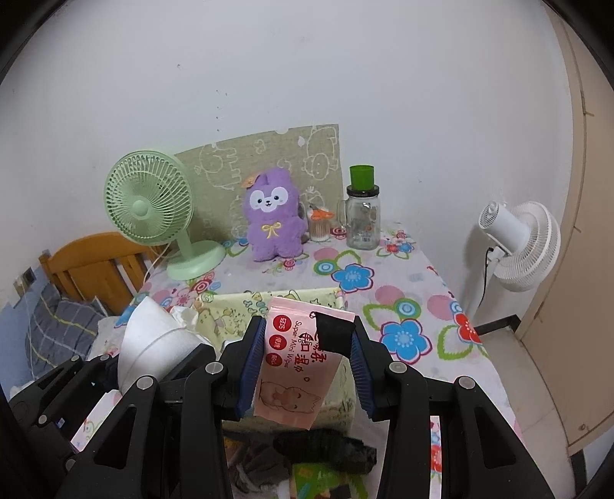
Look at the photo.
### From this vantage point, how far off is point column 474, row 218 (inches)? Tell me briefly.
Estimated at 25 in.

### Point column 219, row 303: less than 5 in from camera? True or false?
false

### Which has more distance from the camera: point column 237, row 376 or point column 261, row 154? Tell me briefly.
That would be point column 261, row 154.

### How far away from the viewer does point column 157, row 104 sit (inches)? Tell me briefly.
Around 17 in.

